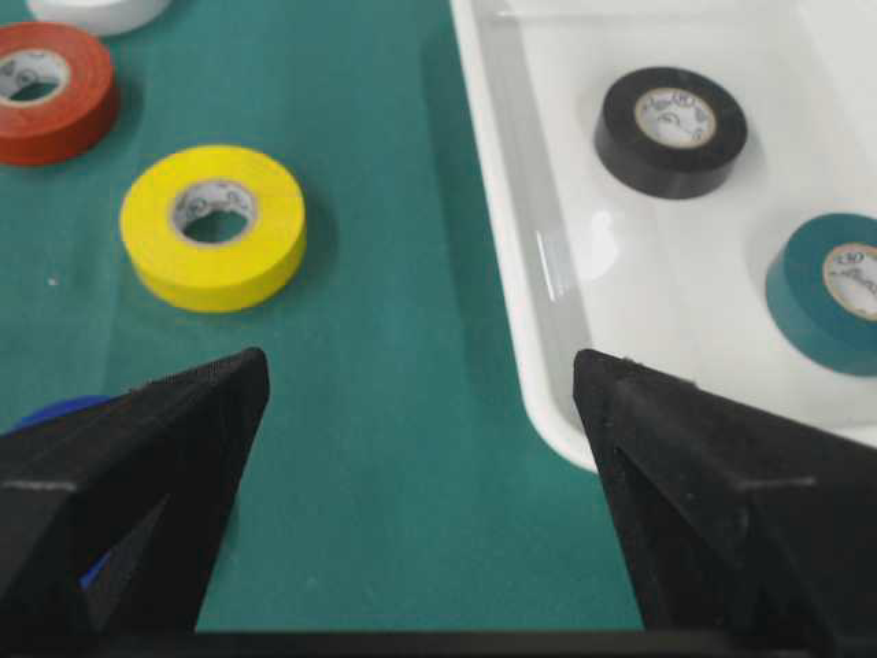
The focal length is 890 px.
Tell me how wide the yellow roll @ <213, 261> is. about 7.3cm
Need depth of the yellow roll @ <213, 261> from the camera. about 35.1cm
